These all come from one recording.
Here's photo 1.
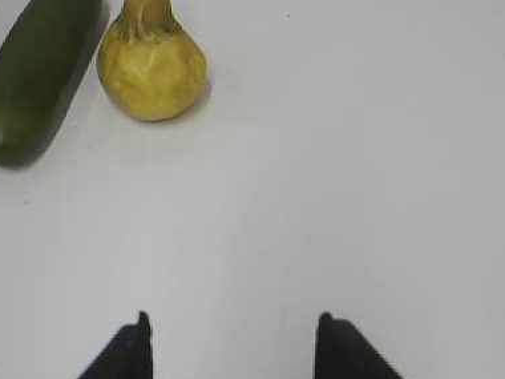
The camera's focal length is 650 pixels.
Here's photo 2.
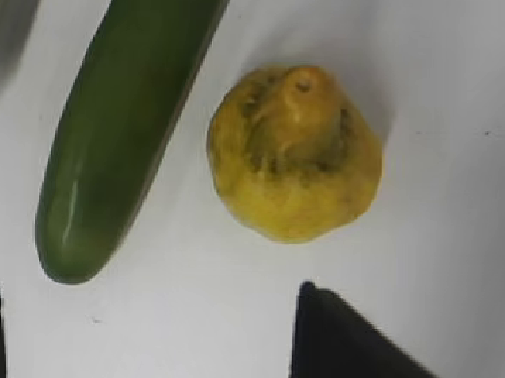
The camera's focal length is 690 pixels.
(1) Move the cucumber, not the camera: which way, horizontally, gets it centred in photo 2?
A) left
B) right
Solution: B
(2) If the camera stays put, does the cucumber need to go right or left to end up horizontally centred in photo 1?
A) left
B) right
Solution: B
